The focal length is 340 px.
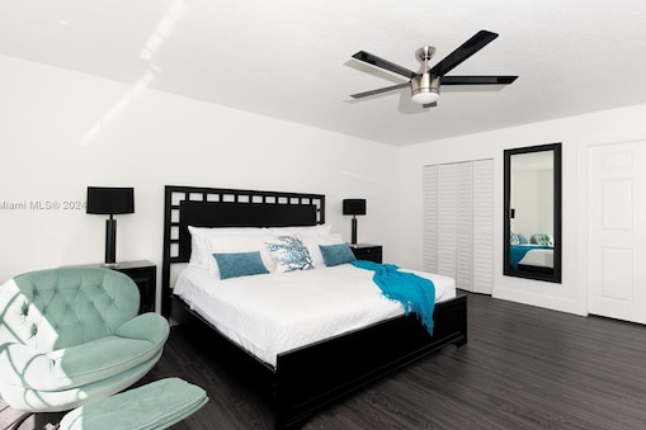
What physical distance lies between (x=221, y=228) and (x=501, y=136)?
4.37 meters

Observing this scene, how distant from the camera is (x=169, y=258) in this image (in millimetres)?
3869

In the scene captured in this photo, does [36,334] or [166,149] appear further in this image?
[166,149]

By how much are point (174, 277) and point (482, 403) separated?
3260mm

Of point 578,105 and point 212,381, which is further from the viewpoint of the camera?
point 578,105

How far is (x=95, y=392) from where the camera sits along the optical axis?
189cm

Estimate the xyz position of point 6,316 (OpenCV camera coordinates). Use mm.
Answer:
(-1883, 601, 2108)

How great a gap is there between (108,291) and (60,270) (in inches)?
13.7

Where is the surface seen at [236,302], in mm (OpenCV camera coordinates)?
(-646, 653, 2615)

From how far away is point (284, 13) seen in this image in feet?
7.43

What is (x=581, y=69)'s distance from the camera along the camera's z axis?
3043mm

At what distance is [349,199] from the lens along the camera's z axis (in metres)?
5.58

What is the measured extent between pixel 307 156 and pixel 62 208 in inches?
121

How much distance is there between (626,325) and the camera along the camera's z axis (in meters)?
4.10

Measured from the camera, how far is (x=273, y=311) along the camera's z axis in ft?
7.69

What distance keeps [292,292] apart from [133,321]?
114cm

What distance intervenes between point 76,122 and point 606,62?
4.91 meters

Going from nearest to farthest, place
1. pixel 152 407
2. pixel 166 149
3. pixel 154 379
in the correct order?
pixel 152 407 < pixel 154 379 < pixel 166 149

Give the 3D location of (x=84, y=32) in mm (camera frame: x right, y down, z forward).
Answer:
(-1797, -1383, 2589)

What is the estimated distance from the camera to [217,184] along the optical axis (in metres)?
4.33

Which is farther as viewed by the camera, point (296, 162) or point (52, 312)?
point (296, 162)

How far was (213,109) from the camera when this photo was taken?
426cm

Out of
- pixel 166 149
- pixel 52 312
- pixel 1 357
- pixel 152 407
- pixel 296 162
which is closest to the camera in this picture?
pixel 152 407
